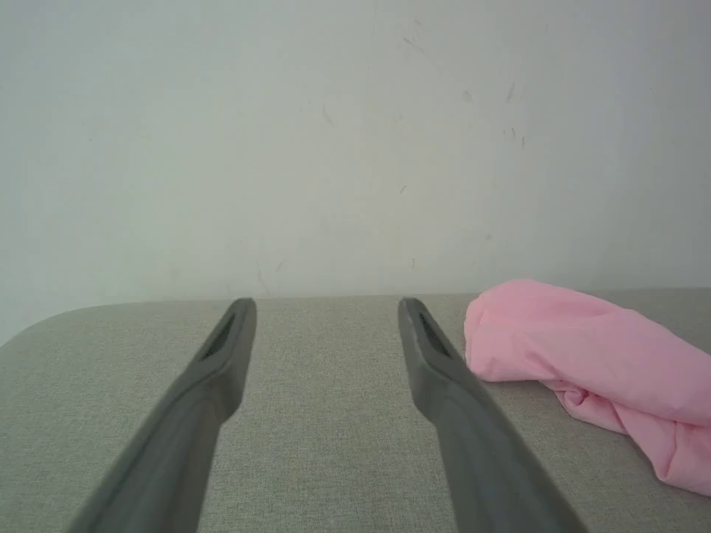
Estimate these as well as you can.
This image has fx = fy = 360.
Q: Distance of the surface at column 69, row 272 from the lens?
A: 23.4 inches
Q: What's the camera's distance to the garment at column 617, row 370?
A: 10.9 inches
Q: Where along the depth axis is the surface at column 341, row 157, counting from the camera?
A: 21.8 inches
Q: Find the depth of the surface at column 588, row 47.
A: 20.4 inches
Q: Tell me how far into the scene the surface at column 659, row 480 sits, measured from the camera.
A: 9.6 inches
